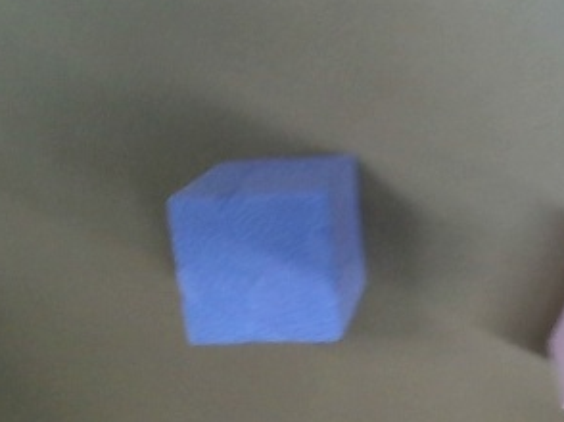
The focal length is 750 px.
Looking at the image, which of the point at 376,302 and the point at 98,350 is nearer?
the point at 376,302

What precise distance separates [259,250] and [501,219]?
0.106m

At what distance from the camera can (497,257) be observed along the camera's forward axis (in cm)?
31.0

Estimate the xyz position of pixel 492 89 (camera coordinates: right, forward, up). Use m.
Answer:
(0.085, 0.292, 0.050)

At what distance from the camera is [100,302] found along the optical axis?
1.187 ft

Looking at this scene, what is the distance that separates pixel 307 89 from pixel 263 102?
0.78 inches

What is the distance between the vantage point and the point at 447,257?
316mm

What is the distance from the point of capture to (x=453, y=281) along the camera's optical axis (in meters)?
0.318

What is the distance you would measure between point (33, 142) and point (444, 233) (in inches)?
7.25

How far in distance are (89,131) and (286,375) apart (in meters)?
0.140

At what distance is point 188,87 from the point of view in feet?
1.061

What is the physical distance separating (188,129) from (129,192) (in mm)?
41

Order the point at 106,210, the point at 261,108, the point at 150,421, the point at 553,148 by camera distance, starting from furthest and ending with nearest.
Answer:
the point at 150,421
the point at 106,210
the point at 261,108
the point at 553,148

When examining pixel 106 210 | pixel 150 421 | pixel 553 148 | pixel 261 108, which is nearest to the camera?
pixel 553 148

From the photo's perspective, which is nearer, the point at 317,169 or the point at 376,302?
the point at 317,169

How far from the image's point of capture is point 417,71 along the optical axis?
29.8 centimetres

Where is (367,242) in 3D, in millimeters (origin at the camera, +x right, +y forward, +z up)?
(38, 323, -14)

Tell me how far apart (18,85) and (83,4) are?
47 millimetres

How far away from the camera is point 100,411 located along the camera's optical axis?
0.379 m

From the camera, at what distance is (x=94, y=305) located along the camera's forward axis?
363 millimetres

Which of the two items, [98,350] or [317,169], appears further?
[98,350]

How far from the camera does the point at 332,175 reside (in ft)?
0.934

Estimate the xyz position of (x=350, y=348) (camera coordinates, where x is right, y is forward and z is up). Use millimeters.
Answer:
(32, 338, -62)
